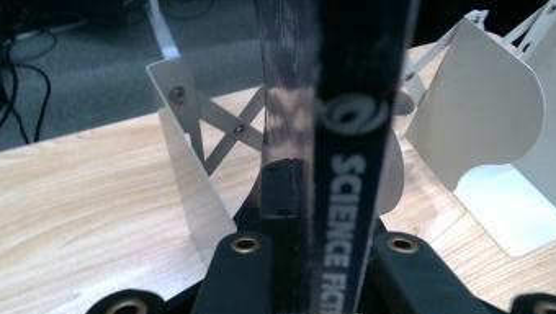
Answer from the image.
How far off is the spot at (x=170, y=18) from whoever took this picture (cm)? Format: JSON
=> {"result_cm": 174.3}
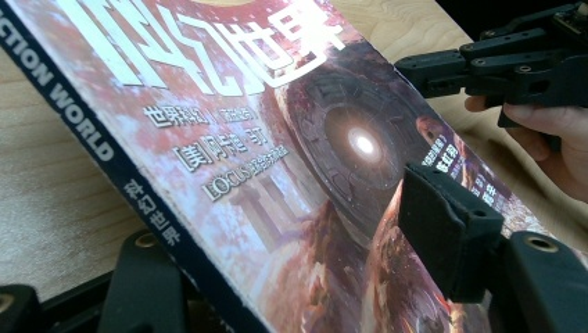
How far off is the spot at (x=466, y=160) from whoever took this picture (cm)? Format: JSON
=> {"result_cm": 17.3}
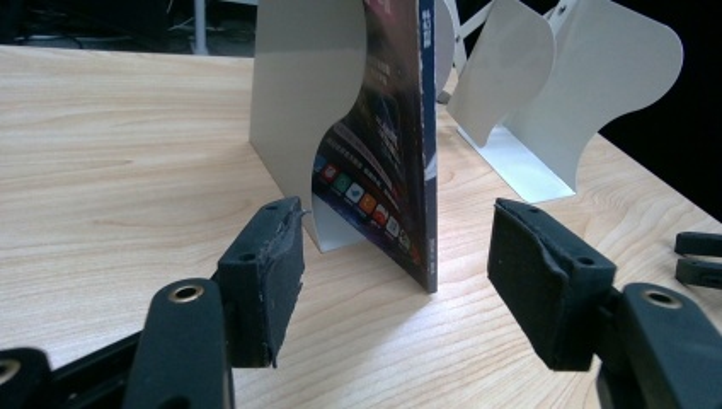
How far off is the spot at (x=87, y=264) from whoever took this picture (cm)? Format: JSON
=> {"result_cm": 21.3}
